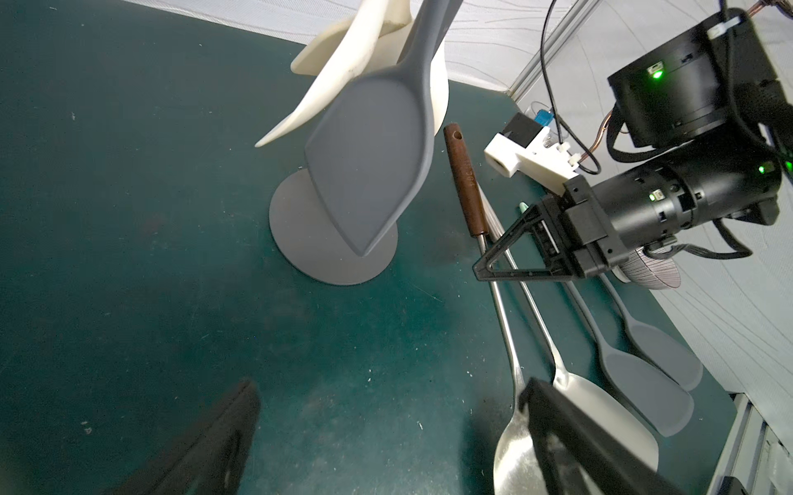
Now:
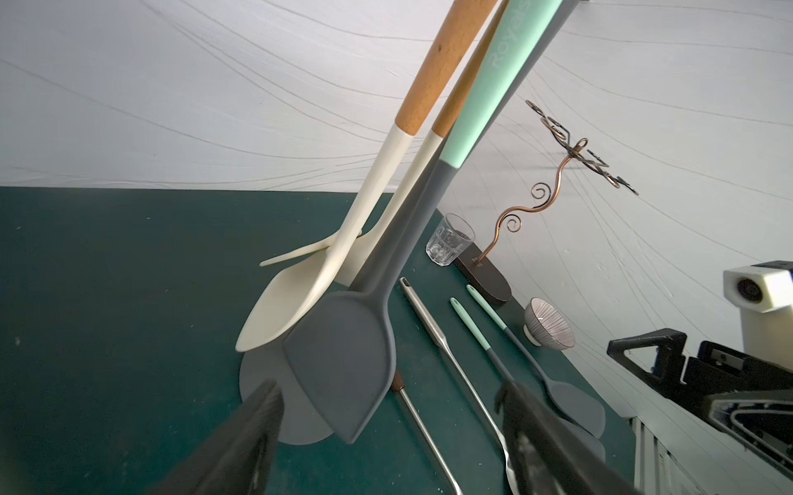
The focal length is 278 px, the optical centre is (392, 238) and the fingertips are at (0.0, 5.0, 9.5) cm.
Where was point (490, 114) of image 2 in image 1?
out of view
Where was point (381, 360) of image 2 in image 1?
[413, 154]
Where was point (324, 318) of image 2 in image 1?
[349, 105]
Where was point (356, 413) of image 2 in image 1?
[374, 219]
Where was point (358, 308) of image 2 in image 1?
[393, 82]
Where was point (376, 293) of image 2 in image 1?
[412, 61]
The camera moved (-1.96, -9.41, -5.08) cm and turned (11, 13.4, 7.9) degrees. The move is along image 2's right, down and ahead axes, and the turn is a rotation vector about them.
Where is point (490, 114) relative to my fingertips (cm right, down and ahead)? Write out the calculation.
Match in image 1: out of view, so can't triangulate
Depth ≈ 12.9 cm
Right of the camera ≈ 4.6 cm
Down from the camera ≈ -5.4 cm
From the fingertips = (right, down, depth) − fingertips = (4.6, -5.4, 12.9) − (0.0, 5.0, 9.5) = (4.6, -10.4, 3.4) cm
Between the fingers? no
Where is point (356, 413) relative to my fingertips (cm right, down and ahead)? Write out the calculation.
Match in image 1: (374, 219)
Lens distortion: small, but non-square pixels can throw off triangulation
Depth ≈ 20.0 cm
Right of the camera ≈ -2.5 cm
Down from the camera ≈ 11.8 cm
From the fingertips = (right, down, depth) − fingertips = (-2.5, 11.8, 20.0) − (0.0, 5.0, 9.5) = (-2.5, 6.8, 10.5) cm
Between the fingers? no
